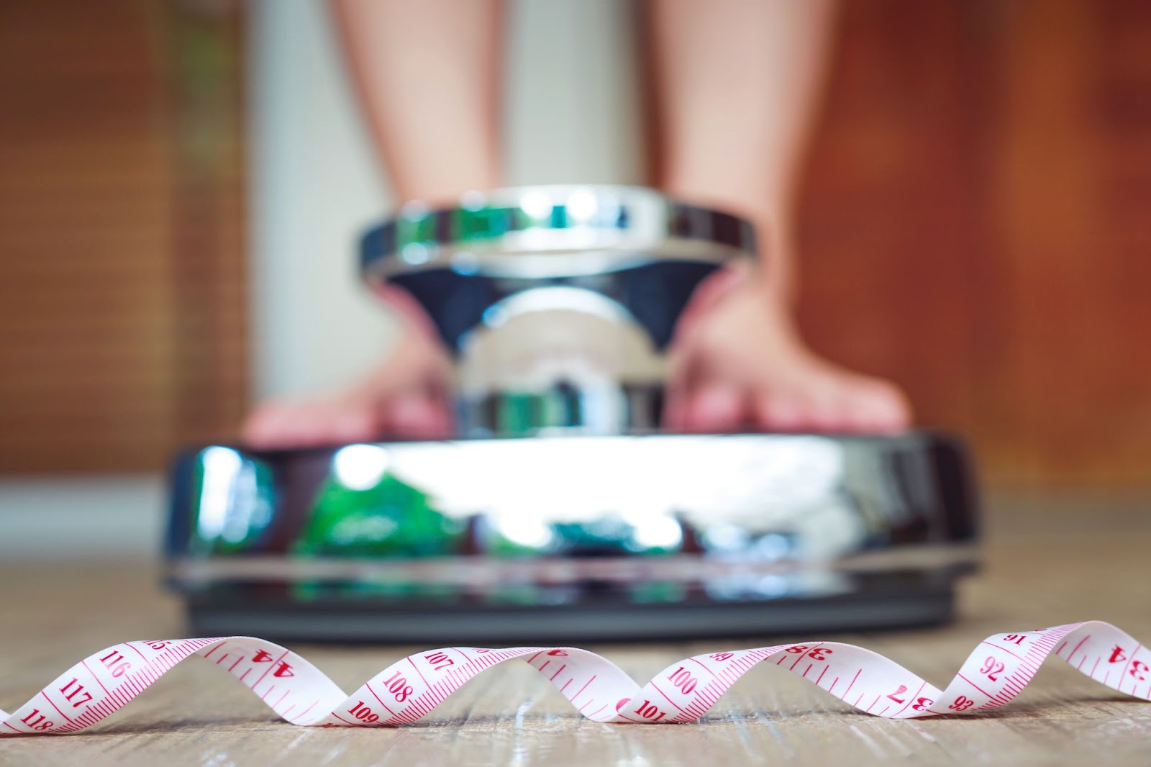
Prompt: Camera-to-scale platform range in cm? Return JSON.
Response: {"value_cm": 63.9}

